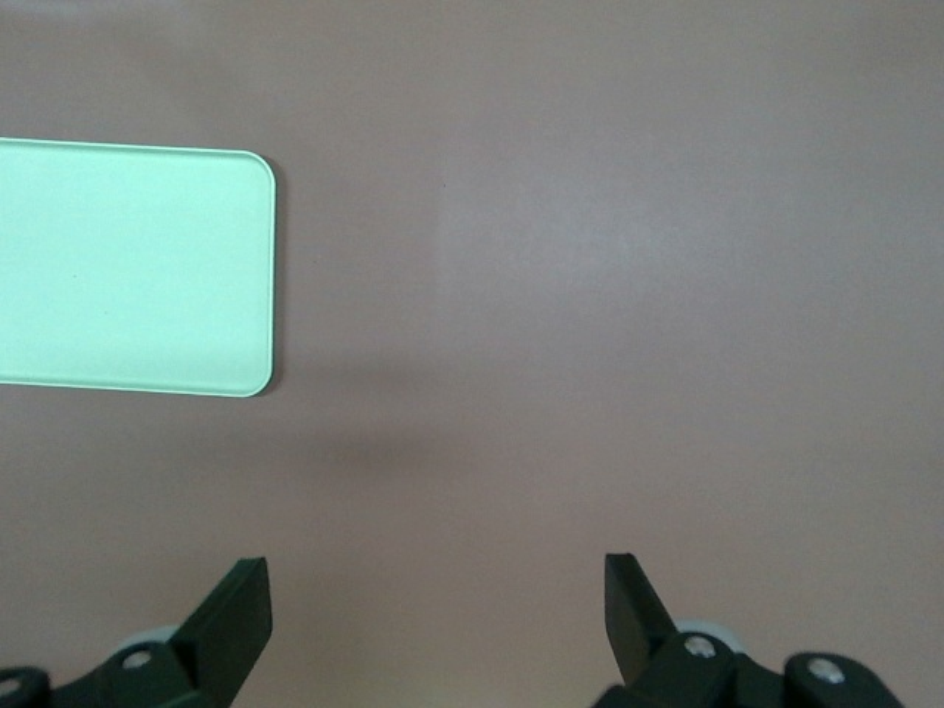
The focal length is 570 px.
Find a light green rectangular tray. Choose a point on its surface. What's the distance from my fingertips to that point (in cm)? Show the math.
Where the fingertips would meet: pixel (437, 564), depth: about 16.4 cm
Light green rectangular tray: pixel (139, 250), depth: about 62.1 cm
Ahead = object depth - fingertip depth = 62.1 - 16.4 = 45.7 cm
Right of the fingertips: about -35.8 cm
Down from the fingertips: about -17.6 cm
Distance = sqrt(ahead^2 + right^2 + down^2) = sqrt(45.7^2 + (-35.8)^2 + (-17.6)^2) = 60.7 cm
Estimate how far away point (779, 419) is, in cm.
62.8
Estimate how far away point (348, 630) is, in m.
0.67
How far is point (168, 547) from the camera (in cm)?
65.9
